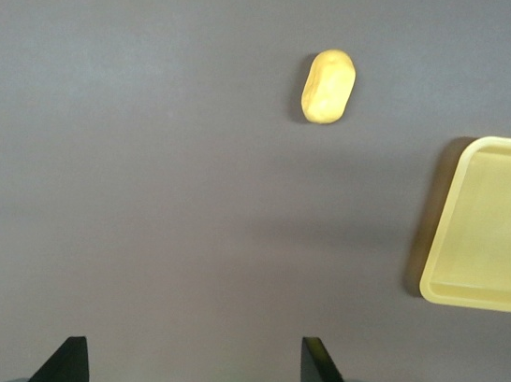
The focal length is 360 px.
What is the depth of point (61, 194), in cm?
57.5
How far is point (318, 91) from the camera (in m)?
0.464
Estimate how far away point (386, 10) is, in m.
0.476
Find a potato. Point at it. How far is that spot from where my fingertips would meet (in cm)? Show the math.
Where the fingertips would meet: at (195, 361), depth ≈ 16.4 cm
Potato: at (327, 86), depth ≈ 45.8 cm
Ahead = object depth - fingertip depth = 45.8 - 16.4 = 29.4 cm
Right of the fingertips ≈ 14.9 cm
Down from the fingertips ≈ -23.8 cm
Distance = √(ahead² + right² + down²) = √(29.4² + 14.9² + (-23.8)²) = 40.7 cm
